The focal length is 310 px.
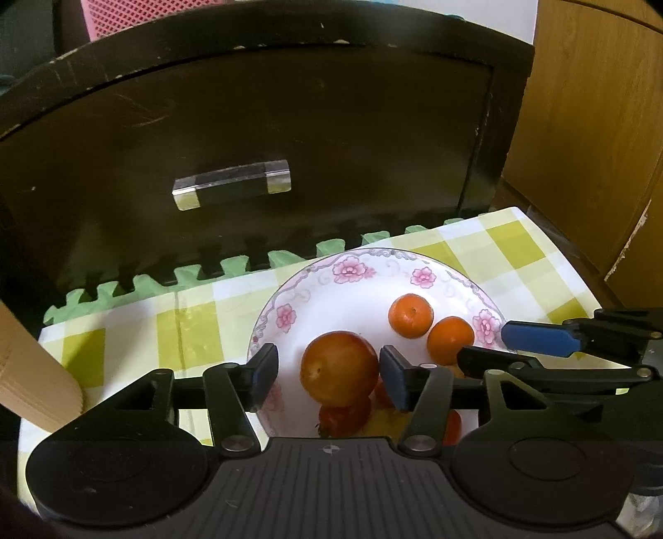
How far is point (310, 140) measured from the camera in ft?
0.735

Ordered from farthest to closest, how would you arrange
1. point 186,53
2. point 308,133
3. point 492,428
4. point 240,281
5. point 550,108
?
point 550,108 → point 240,281 → point 308,133 → point 186,53 → point 492,428

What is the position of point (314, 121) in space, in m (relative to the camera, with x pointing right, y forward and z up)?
(-0.013, 0.213, 0.121)

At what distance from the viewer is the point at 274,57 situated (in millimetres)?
168

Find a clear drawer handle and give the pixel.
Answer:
(232,185)

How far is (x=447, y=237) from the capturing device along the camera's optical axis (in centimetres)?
30.1

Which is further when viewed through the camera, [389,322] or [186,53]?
[389,322]

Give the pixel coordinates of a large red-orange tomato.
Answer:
(340, 367)

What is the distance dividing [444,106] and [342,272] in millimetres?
169

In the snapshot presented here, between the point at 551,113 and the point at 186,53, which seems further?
the point at 551,113

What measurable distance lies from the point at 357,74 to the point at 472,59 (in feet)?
0.340

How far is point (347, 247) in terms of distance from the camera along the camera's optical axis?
11.92 inches

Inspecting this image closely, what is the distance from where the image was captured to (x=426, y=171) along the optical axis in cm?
27.2

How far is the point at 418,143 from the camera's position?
0.247 metres

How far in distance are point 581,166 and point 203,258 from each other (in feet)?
2.623

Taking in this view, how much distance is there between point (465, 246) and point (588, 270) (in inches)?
21.94

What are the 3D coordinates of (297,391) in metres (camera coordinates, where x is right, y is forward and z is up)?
(-0.022, 0.195, -0.072)

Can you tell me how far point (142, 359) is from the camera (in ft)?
0.697

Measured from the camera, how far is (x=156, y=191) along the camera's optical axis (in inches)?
8.42
